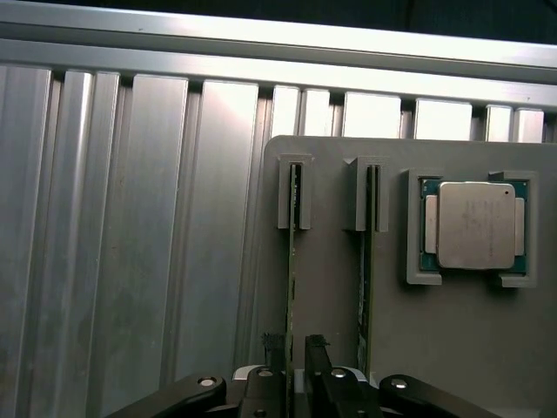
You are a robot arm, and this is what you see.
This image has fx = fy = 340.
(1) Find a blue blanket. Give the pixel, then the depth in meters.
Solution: This image doesn't seem to have a blue blanket in it.
